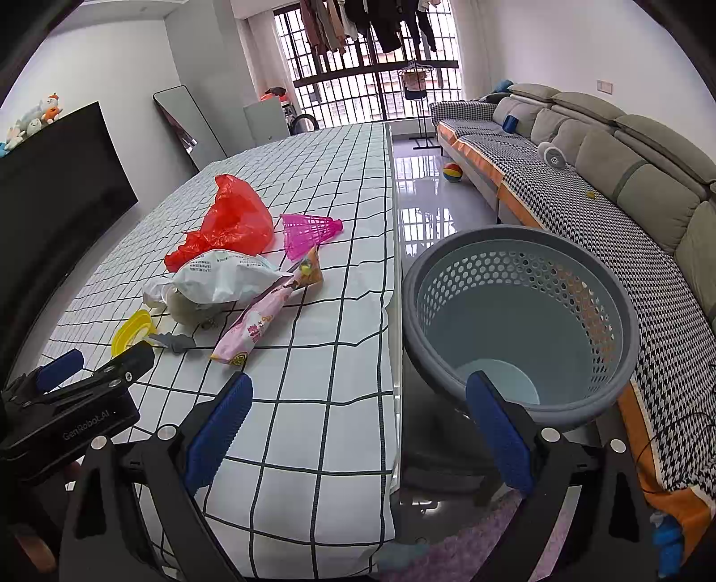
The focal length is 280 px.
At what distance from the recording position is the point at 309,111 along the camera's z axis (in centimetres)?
323.2

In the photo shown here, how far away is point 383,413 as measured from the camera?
151 mm

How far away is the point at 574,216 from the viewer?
0.724m

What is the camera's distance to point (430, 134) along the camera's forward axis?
10.514 ft

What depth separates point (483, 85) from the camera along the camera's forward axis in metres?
2.411

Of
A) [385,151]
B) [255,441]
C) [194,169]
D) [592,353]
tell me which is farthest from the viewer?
[194,169]

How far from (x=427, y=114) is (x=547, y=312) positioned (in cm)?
394.8

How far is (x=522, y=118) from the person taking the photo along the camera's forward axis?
1566 mm

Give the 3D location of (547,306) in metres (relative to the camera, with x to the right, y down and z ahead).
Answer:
(0.272, 0.003, 0.331)

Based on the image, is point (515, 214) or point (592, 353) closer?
point (592, 353)

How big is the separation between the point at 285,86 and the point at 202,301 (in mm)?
3906

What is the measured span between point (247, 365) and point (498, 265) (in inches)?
13.31

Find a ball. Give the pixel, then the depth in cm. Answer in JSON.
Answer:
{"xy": [452, 173], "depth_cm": 201.5}

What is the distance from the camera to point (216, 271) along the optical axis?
7.79 inches

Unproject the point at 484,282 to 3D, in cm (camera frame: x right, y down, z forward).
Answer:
(18.3, -3.3, 37.1)

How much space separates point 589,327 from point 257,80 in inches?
157.18

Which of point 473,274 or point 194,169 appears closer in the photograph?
point 473,274

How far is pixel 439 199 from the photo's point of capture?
1.892 m

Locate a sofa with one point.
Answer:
(604, 179)

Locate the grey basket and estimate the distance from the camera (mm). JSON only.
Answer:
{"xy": [519, 323], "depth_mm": 378}
